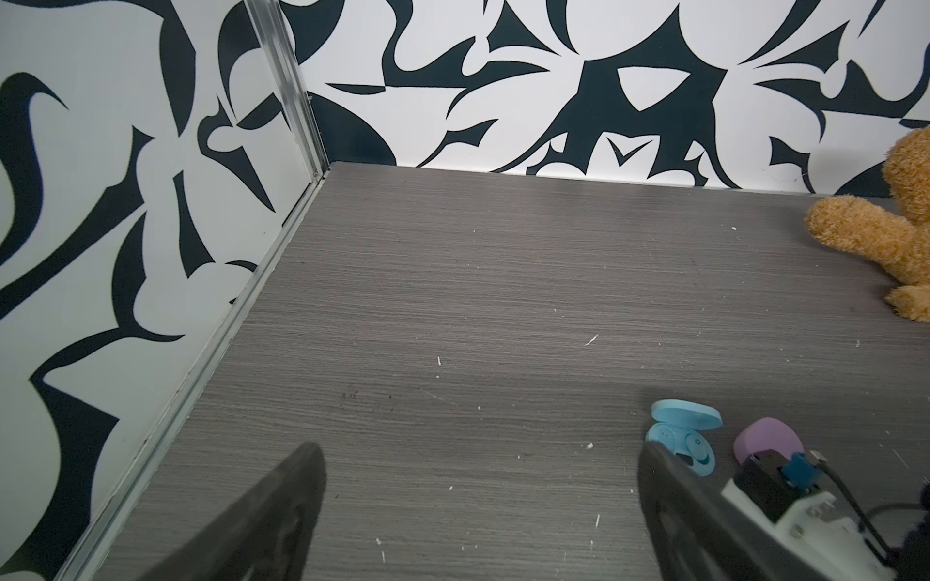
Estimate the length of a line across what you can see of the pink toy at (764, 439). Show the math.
True span ≈ 5.7 cm
Edges: (734, 443), (797, 436)
Span in pixels = √((797 - 734)² + (443 - 436)²) = 63 px
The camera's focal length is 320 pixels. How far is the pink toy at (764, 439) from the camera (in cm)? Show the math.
Depth = focal length · true span / span in pixels = 320 · 5.7 / 63 = 29.0 cm
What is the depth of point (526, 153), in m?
0.625
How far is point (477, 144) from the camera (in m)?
0.616
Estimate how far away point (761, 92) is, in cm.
54.7
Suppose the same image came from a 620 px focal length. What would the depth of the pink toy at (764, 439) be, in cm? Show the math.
Depth = focal length · true span / span in pixels = 620 · 5.7 / 63 = 56.1 cm
